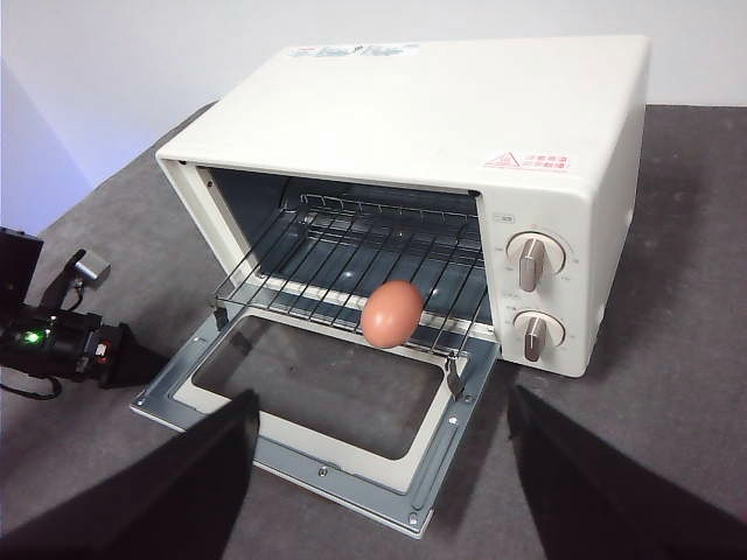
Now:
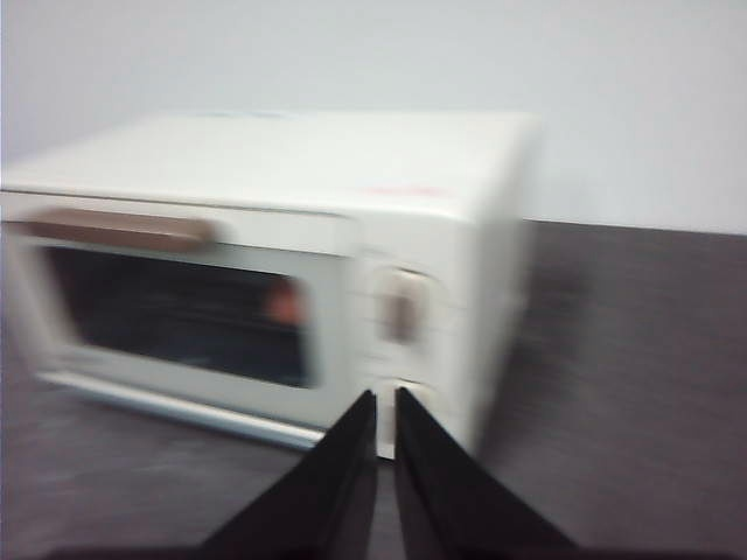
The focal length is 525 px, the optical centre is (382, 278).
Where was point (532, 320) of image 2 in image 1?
[643, 224]
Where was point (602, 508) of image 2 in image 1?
[705, 403]
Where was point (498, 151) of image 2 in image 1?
[619, 96]
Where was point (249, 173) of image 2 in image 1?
[387, 143]
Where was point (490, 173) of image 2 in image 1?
[612, 130]
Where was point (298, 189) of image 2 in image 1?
[436, 164]
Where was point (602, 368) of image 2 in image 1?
[713, 272]
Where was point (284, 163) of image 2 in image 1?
[414, 128]
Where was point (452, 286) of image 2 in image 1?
[578, 246]
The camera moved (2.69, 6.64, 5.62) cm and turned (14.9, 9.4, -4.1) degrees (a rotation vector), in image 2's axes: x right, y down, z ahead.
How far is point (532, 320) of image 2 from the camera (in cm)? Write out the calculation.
In image 1: (643, 224)
Lens distortion: small
Corrected for the turn = (643, 224) rotated by (-14.9, -9.4, 4.1) degrees = (543, 376)
Disparity in y = 376 − 320 = 56 px
Pixels from centre = 376 − 278 = 98 px
Depth = (focal length × move down − pixels from centre × move ahead) / disparity = (525 × 6.64 − 98 × 5.62) / 56 = (3486 − 550.76) / 56 = 2935.24 / 56 = 52.4 cm
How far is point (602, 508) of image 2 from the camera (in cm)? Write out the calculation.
In image 1: (705, 403)
Lens distortion: small
Corrected for the turn = (705, 403) rotated by (-14.9, -9.4, 4.1) degrees = (608, 564)
Disparity in y = 564 − 508 = 56 px
Pixels from centre = 564 − 278 = 286 px
Depth = (focal length × move down − pixels from centre × move ahead) / disparity = (525 × 6.64 − 286 × 5.62) / 56 = (3486 − 1607.32) / 56 = 1878.68 / 56 = 33.5 cm
